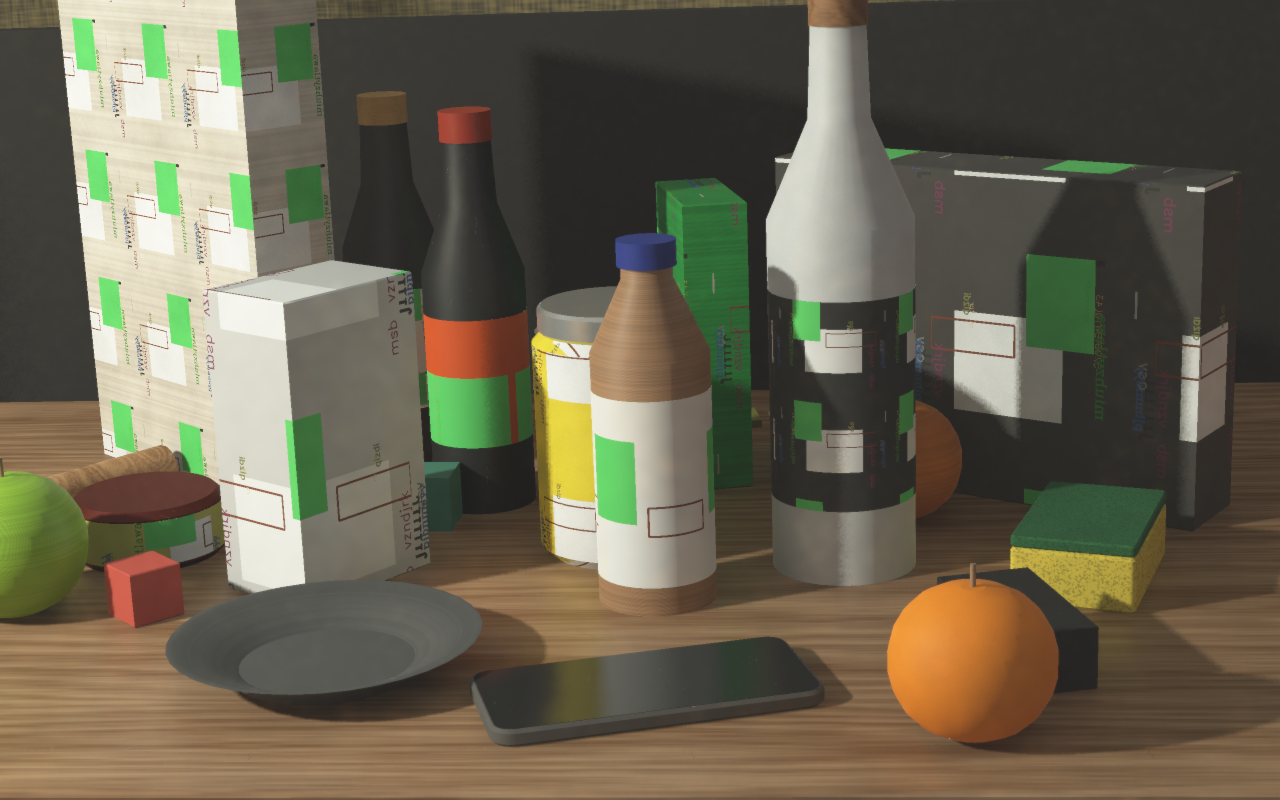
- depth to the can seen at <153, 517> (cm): 117.0
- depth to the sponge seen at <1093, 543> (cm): 106.4
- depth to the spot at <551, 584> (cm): 114.0
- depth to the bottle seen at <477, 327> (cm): 123.1
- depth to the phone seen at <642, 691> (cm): 97.4
